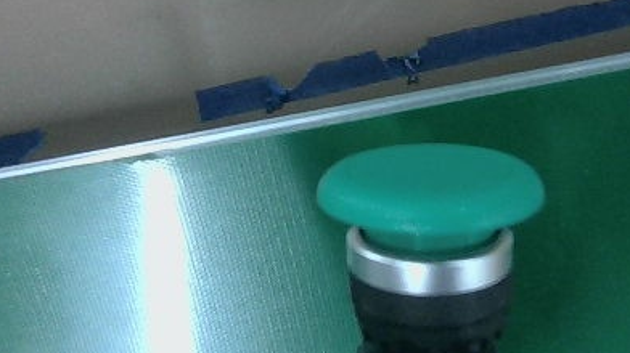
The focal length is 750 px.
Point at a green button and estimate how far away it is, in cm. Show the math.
Pixel: (421, 199)
Opposite edges: (319, 198), (542, 198)
Span in pixels = 542 - 319 = 223 px
Real span ≈ 4.2 cm
Distance = focal length · real span / span in pixels = 750 · 4.2 / 223 = 14.1 cm
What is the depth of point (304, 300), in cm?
18.0
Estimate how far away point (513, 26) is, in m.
0.23
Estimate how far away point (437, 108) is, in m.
0.17
